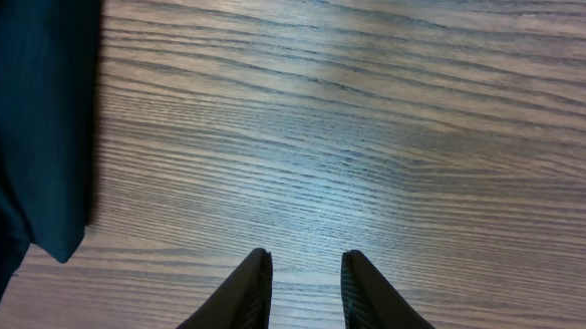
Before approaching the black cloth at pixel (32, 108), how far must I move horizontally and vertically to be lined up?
You'd go 14.1cm left and 2.0cm up.
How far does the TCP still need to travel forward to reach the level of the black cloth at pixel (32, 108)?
8.6cm more.
